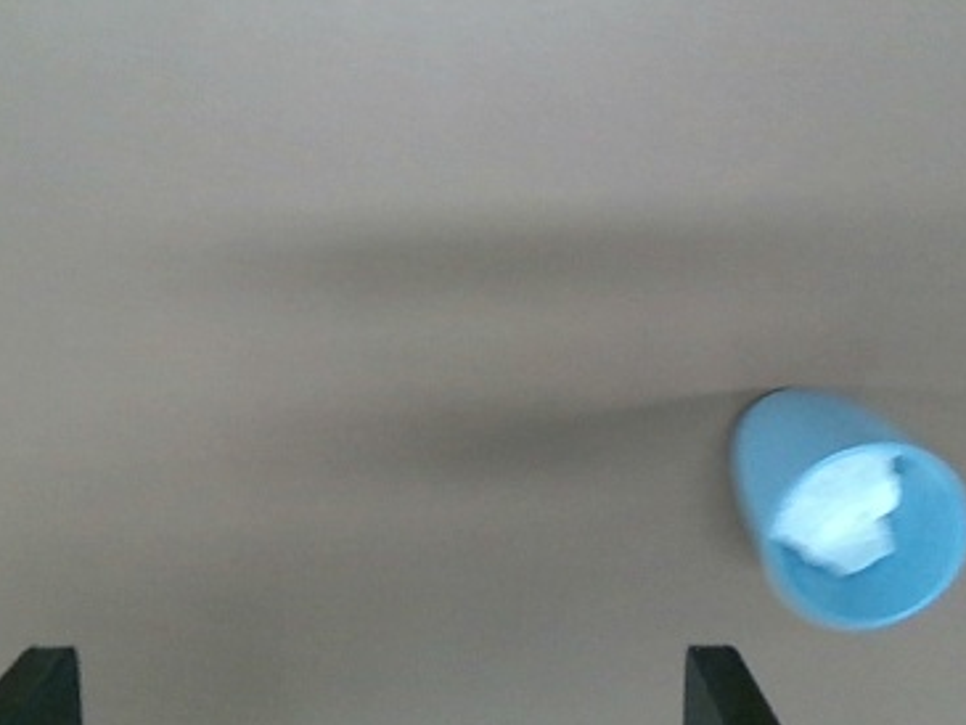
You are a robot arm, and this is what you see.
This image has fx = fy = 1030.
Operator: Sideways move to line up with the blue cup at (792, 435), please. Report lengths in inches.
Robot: right by 6 inches
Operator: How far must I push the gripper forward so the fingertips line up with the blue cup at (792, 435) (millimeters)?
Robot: 275 millimeters
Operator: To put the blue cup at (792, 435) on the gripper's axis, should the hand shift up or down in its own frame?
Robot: down
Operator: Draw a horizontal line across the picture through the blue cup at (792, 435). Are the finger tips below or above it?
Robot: below
